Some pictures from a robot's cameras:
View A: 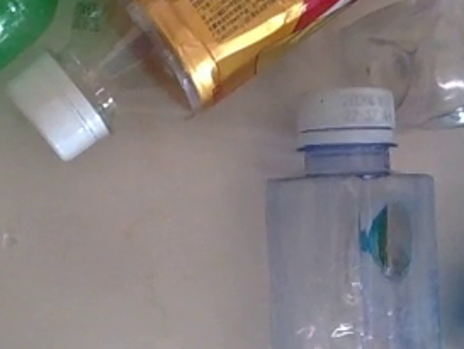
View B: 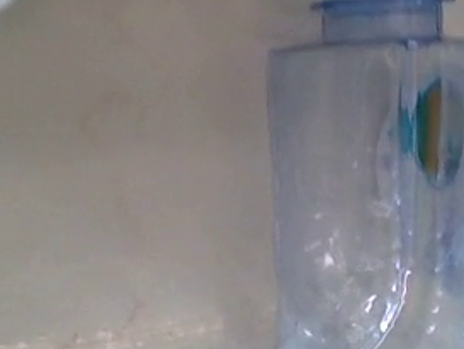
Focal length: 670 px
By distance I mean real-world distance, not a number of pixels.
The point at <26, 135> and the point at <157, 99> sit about 3.5 centimetres from each other.
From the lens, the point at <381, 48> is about 14.4 centimetres away.
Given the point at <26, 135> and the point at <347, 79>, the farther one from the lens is the point at <26, 135>.
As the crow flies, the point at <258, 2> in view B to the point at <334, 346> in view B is 9.1 centimetres.
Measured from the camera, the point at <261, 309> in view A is 24.6 centimetres away.
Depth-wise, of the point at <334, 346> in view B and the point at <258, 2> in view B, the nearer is the point at <334, 346> in view B.
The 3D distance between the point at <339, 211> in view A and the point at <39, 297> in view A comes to 10.4 centimetres.
